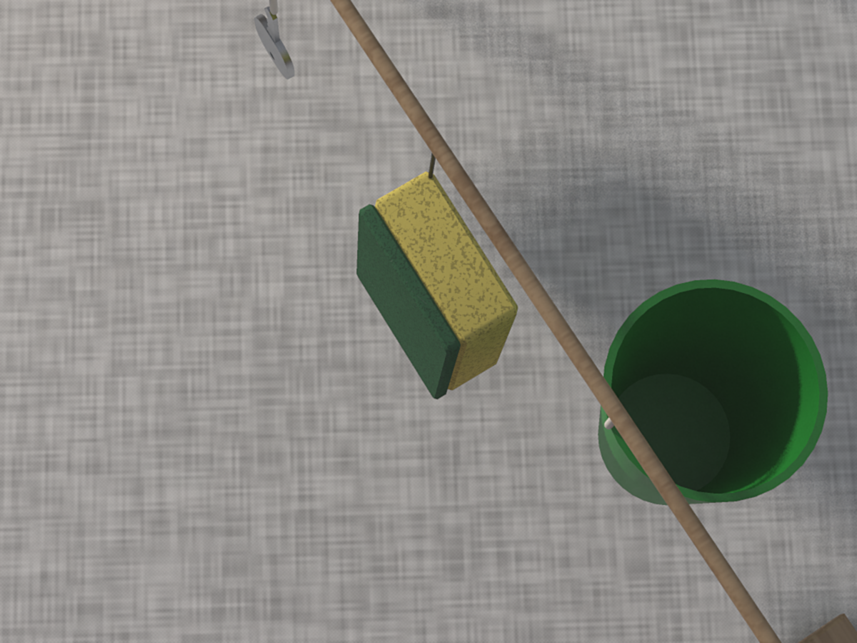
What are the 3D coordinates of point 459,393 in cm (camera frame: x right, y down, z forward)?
(1.4, 3.2, 86.3)

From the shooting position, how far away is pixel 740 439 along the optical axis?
29.25 inches

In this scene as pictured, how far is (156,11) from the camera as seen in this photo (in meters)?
0.896

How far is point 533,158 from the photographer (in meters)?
0.889

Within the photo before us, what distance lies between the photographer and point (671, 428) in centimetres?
75.7

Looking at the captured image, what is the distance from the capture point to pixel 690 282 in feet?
2.200

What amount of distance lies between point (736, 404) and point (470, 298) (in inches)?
4.96

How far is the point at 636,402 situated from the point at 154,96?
278 mm

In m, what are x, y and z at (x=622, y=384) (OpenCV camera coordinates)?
(0.074, 0.024, 0.743)

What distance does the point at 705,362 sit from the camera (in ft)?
2.430

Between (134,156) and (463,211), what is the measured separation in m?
0.151

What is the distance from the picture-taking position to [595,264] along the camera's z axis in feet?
2.884

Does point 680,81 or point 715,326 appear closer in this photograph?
point 715,326

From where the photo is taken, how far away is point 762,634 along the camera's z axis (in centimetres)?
62.2

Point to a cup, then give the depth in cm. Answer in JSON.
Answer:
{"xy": [714, 392], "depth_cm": 75.8}

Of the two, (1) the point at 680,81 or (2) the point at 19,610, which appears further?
(1) the point at 680,81

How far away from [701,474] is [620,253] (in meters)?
0.157

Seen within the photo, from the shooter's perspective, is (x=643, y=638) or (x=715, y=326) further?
(x=643, y=638)
